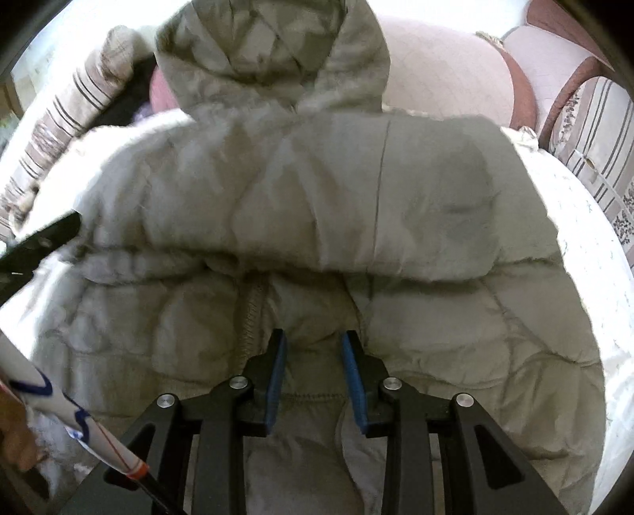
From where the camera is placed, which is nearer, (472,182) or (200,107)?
(472,182)

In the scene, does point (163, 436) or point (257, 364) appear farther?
point (257, 364)

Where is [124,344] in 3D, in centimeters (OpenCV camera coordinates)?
(-13.9, 5.2, 13.2)

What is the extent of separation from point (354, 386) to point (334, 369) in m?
0.040

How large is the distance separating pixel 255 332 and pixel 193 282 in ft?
0.175

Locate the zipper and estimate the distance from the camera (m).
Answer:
(252, 313), 0.127 m

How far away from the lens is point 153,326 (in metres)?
0.135

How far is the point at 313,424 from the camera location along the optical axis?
113 millimetres

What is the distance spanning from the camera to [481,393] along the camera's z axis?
108 millimetres

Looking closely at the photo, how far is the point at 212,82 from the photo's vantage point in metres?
0.221

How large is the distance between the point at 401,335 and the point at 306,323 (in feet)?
0.180

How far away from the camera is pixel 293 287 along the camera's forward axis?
0.131 m

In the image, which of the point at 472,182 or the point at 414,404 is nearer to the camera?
the point at 414,404

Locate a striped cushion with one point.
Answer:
(594,131)

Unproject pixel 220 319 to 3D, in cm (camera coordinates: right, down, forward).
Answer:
(-5.3, 2.6, 12.9)

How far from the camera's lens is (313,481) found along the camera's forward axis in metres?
0.092

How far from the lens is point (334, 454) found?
0.336ft

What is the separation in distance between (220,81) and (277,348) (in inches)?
12.59

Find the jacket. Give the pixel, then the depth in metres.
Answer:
(357,206), 0.120 metres

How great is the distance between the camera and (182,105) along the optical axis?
9.38 inches
